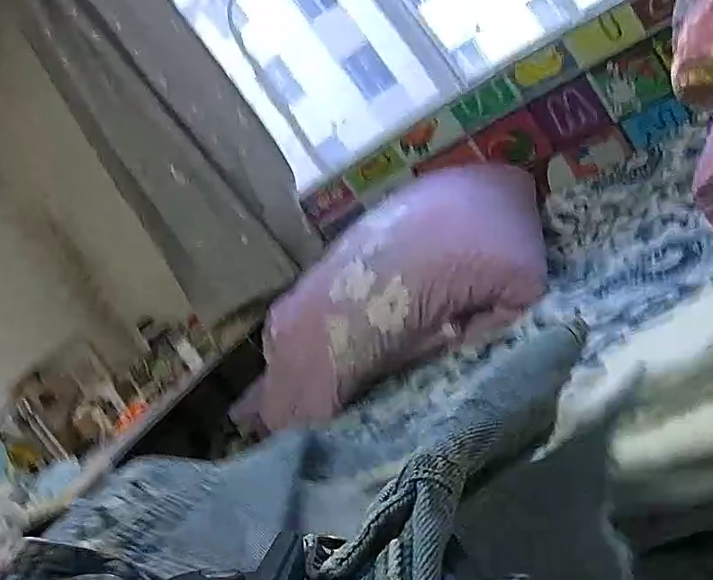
Query: Work out how far point (528, 123) is from the camera's viewpoint.
Result: 1.55 m.
Query: What is the depth value of point (559, 305)?
Result: 1.11 m.
Query: Depth-wise, point (139, 424) or point (205, 294): which comes first?
Result: Point (139, 424).
Query: From where this photo was taken, how far away is point (30, 170)?
Result: 2.20 m.
Query: From where this photo was taken, how far away is point (199, 166)?
Result: 1.85 m.
Query: I'd like the distance from the camera to point (487, 100).
Result: 1.56 m.
